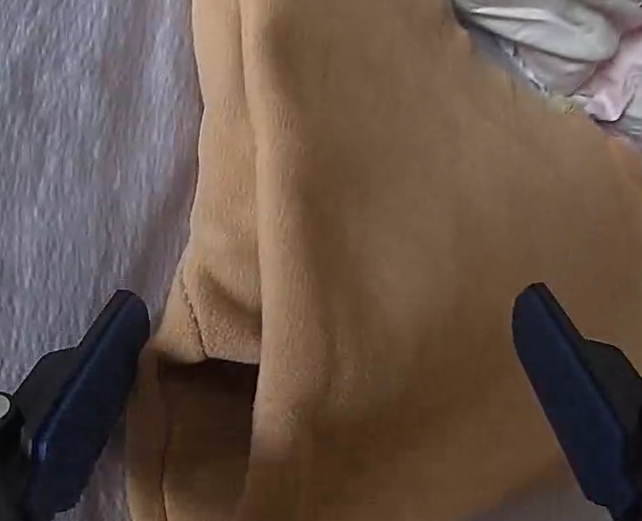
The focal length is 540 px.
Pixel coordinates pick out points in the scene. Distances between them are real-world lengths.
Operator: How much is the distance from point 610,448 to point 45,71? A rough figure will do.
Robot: 15 cm
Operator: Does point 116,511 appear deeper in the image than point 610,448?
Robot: yep
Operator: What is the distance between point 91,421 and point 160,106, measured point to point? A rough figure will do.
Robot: 9 cm
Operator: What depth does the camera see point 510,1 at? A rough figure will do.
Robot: 27 cm
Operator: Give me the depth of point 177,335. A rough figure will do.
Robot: 12 cm
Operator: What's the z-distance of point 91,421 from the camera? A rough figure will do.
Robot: 9 cm
